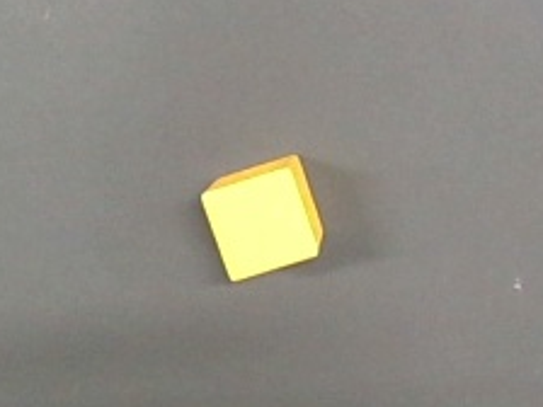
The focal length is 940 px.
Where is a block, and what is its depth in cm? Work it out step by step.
Position in the image: (265, 216)
Edges: (213, 235), (314, 202)
Span in the image = √((314 - 213)² + (235 - 202)²) = 106 px
Actual span ≈ 5.6 cm
Distance = focal length × actual span / span in the image = 940 × 5.6 / 106 = 49.7 cm
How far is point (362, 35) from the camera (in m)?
0.52
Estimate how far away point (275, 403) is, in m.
0.56
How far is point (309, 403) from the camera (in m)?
0.56
